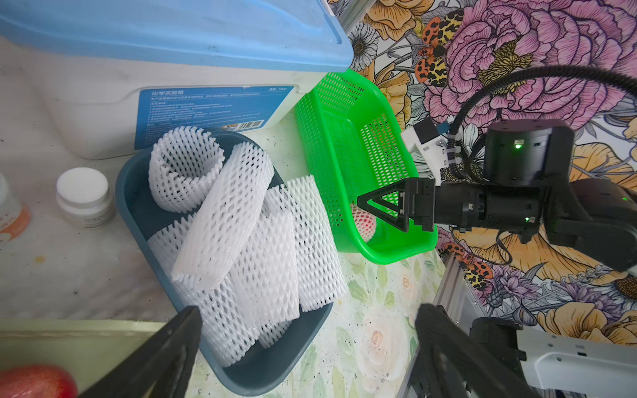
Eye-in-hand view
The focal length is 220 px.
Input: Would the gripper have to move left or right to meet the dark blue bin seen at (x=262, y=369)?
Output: left
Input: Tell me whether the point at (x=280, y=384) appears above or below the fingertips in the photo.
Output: below
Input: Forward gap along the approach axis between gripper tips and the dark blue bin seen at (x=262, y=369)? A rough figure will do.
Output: 6 cm
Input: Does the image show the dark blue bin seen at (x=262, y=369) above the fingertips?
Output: no
